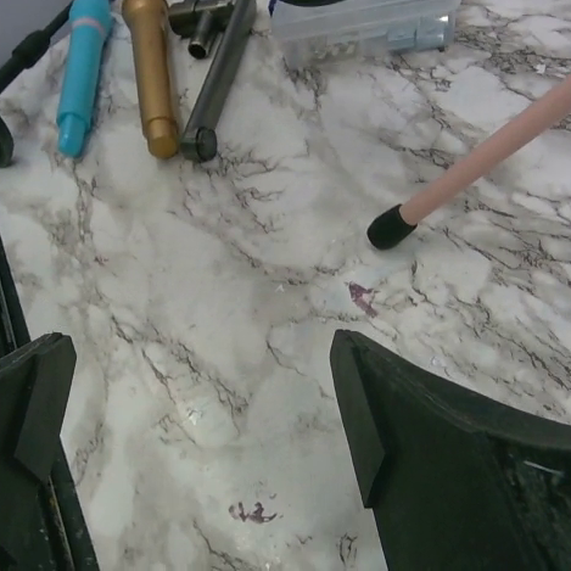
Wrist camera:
Query: If the photo were mistakenly rotated 180 degrees and then flipped left-to-right, which side of centre would the gold microphone be on, left or right?
[a] right
[b] left
Result: b
Query: Suppose the image is cut in two down the middle and only the right piece is saved. Is the gold microphone in the saved piece?
[a] no
[b] yes
Result: a
